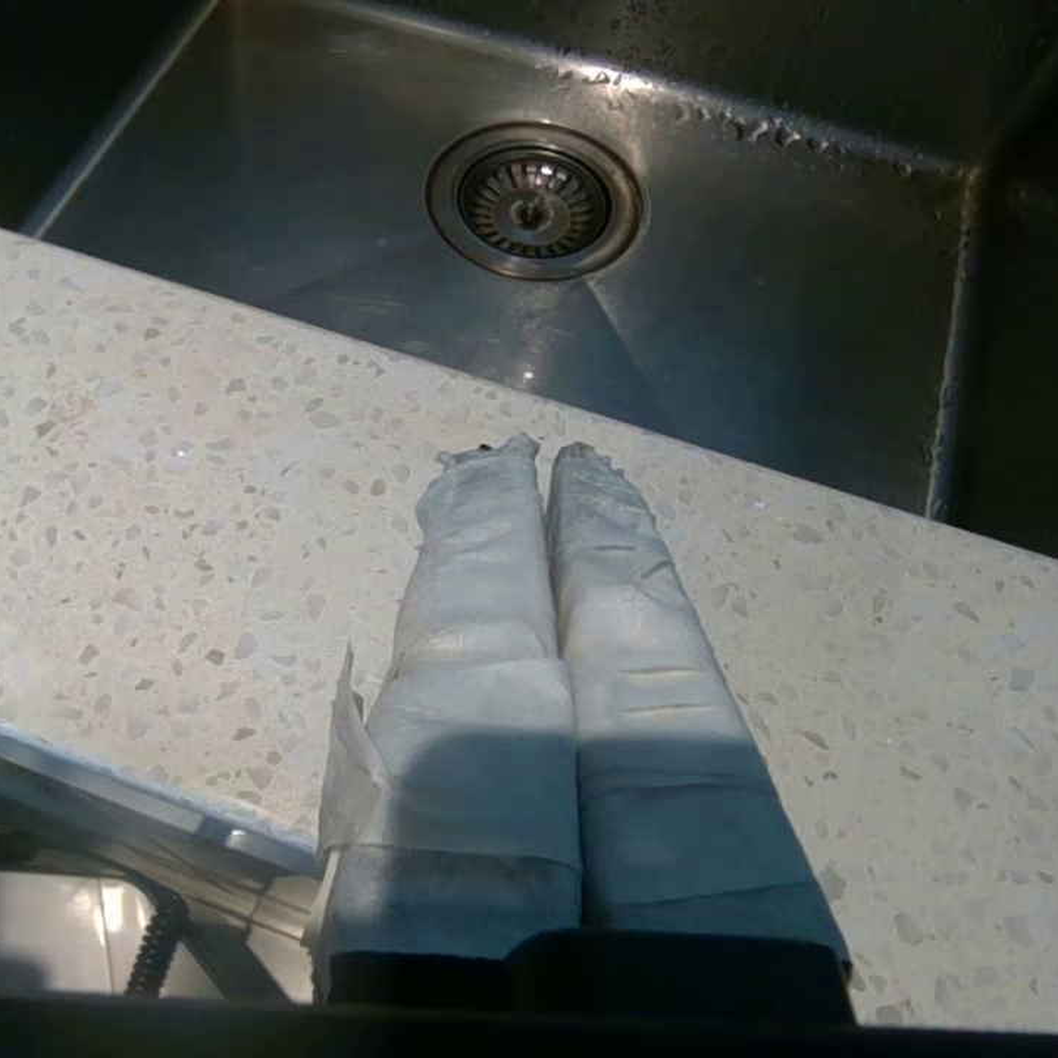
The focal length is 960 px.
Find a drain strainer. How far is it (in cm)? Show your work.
Location: (535, 210)
Endpoints: (428, 202), (638, 202)
Apparent span = 638 - 428 = 210 px
True span: about 11.7 cm
Distance = focal length * true span / apparent span = 960 * 11.7 / 210 = 53.5 cm
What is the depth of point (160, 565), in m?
0.174
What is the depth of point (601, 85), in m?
0.569
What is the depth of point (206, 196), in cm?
52.2
